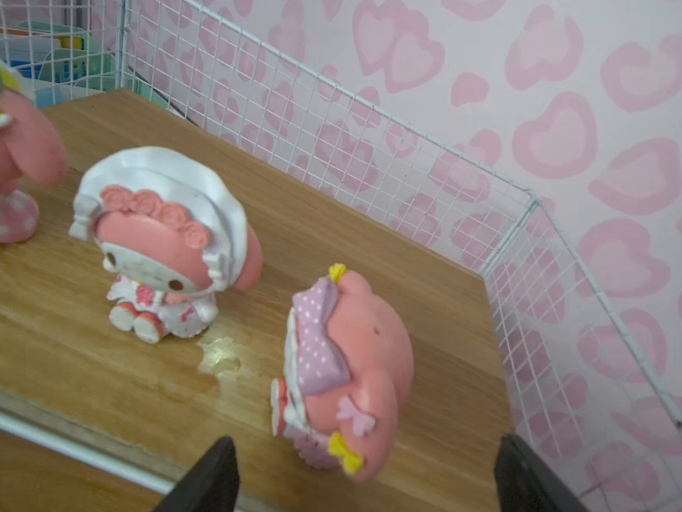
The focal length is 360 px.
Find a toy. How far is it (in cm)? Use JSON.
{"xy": [160, 213], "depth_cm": 10.3}
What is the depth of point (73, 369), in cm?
11.3
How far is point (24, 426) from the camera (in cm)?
10.6
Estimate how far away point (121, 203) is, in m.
0.10
